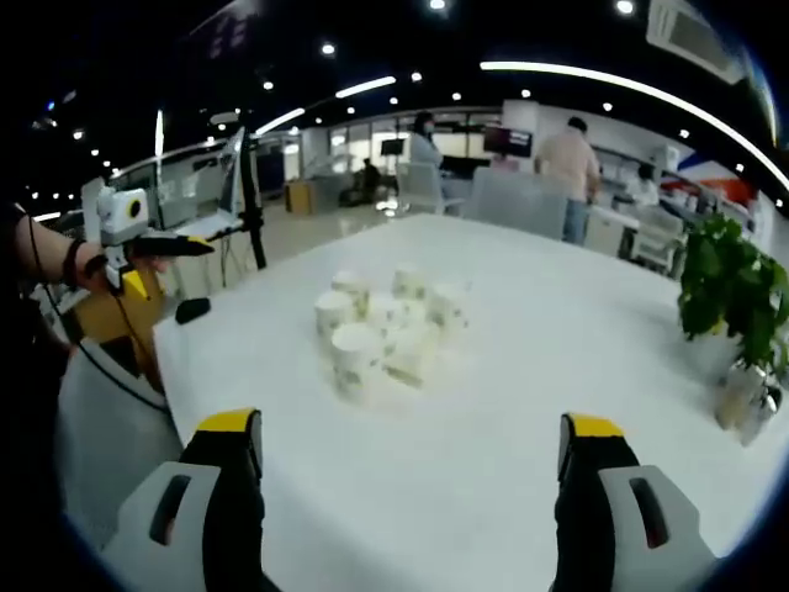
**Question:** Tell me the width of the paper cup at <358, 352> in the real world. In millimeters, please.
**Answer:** Roughly 52 millimeters

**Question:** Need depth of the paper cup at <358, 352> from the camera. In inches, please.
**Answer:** Roughly 10.2 inches

